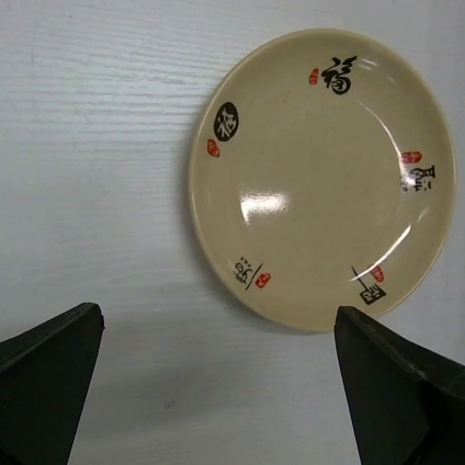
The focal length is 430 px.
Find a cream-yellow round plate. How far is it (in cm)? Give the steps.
Pixel: (322, 170)
Opposite edges: (321, 30), (321, 330)
Apparent size = 330 - 30 = 300 px
Real size: about 15.2 cm
Distance = focal length * real size / apparent size = 430 * 15.2 / 300 = 21.8 cm
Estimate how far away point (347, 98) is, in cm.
22.9
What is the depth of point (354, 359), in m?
0.125
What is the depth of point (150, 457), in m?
0.226
